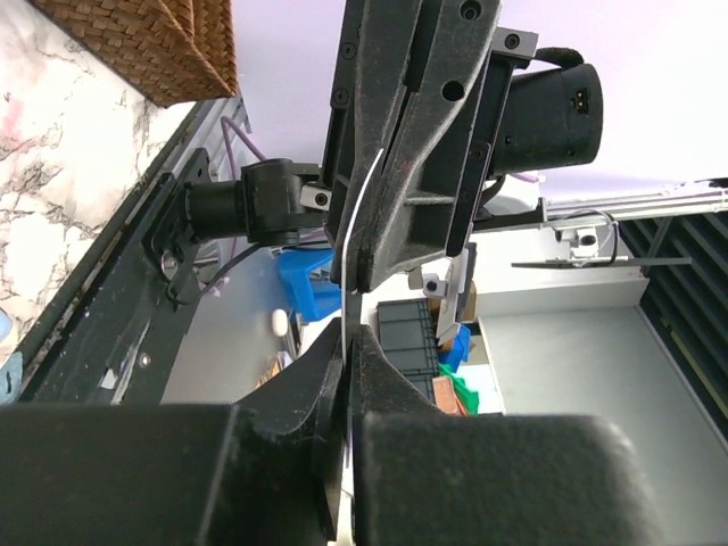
Prompt: Check whether the distance from the camera to the spot at pixel column 179, row 92 is below 0.6 m. (yes/no)
Response: Yes

Prompt: Where along the depth axis is the spot at pixel column 276, row 154, counting from the camera? Answer in a sentence.
Response: It's about 0.777 m away.

Prompt: So how far away from us is the spot at pixel column 228, row 150 in this picture? Tell me briefly.
Response: Approximately 0.636 m.

Prompt: which one closer to camera, the spot at pixel column 610, row 394 or the spot at pixel column 612, row 187? Tell me briefly.
Response: Should be the spot at pixel column 612, row 187.

